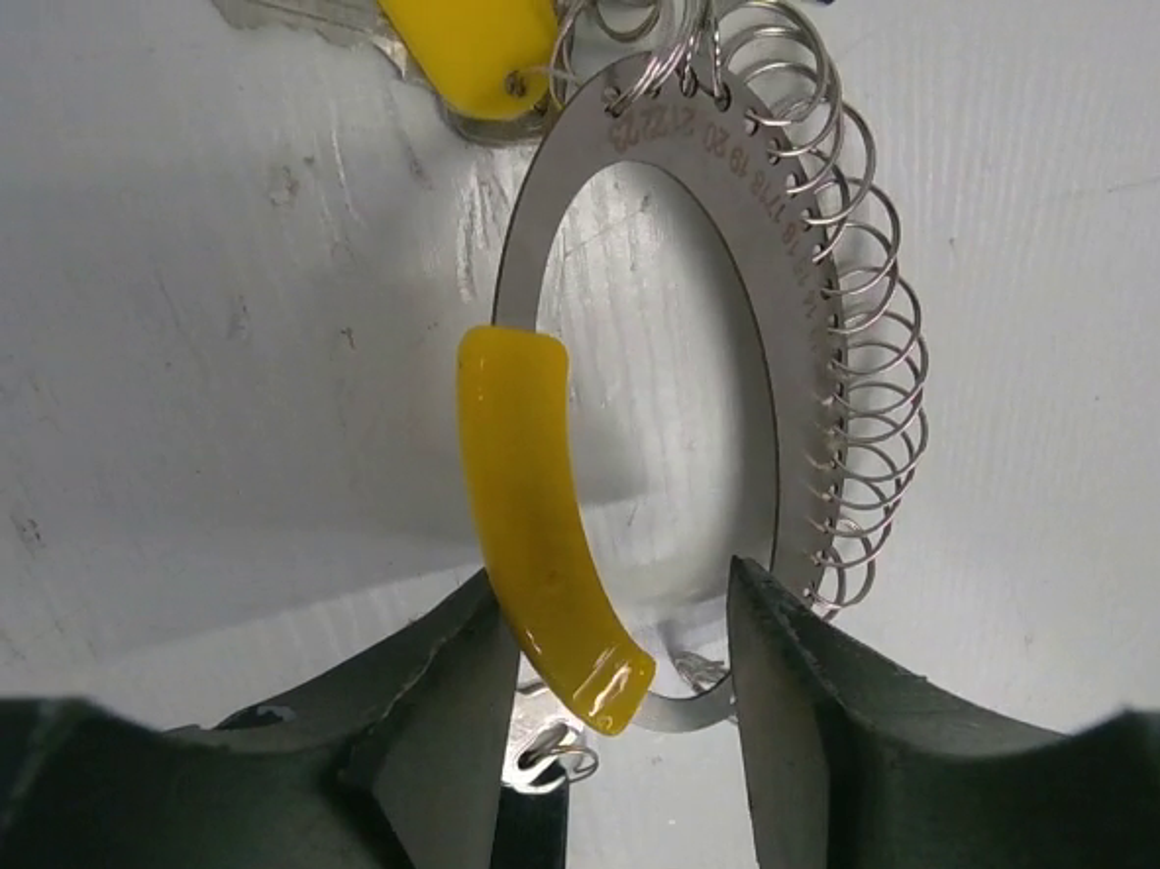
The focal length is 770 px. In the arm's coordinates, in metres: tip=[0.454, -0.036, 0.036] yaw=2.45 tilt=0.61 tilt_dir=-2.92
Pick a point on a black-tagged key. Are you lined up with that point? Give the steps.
Black-tagged key: pixel (523, 864)
Where the gripper would land if lowered vertically: (597, 532)
Gap right in the image ~ -0.022 m
Gap up in the image ~ -0.085 m
Image right, in the arm's axes = (cos(yaw), sin(yaw)) = (cos(2.45), sin(2.45)) = (-0.770, 0.638)
Image up, in the arm's axes = (-sin(yaw), cos(yaw)) = (-0.638, -0.770)
Move = gap right * image right + gap up * image up = -0.022 * (-0.770, 0.638) + (-0.085) * (-0.638, -0.770) = (0.071, 0.051) m
Target = tip + move = (0.454, -0.036) + (0.071, 0.051) = (0.525, 0.015) m
Distance to move = sqrt(0.071**2 + 0.051**2) = 0.087 m
Lined up (within 0.02 m)? 0.087 >= 0.02, so no
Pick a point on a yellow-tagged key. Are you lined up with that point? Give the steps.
Yellow-tagged key: pixel (468, 36)
Where the gripper would land if lowered vertically: (597, 532)
Gap right in the image ~ -0.022 m
Gap up in the image ~ 0.091 m
Image right, in the arm's axes = (cos(yaw), sin(yaw)) = (cos(2.45), sin(2.45)) = (-0.770, 0.638)
Image up, in the arm's axes = (-sin(yaw), cos(yaw)) = (-0.638, -0.770)
Move = gap right * image right + gap up * image up = -0.022 * (-0.770, 0.638) + 0.091 * (-0.638, -0.770) = (-0.041, -0.084) m
Target = tip + move = (0.454, -0.036) + (-0.041, -0.084) = (0.413, -0.120) m
Distance to move = sqrt((-0.041)**2 + (-0.084)**2) = 0.093 m
Lined up (within 0.02 m)? 0.093 >= 0.02, so no
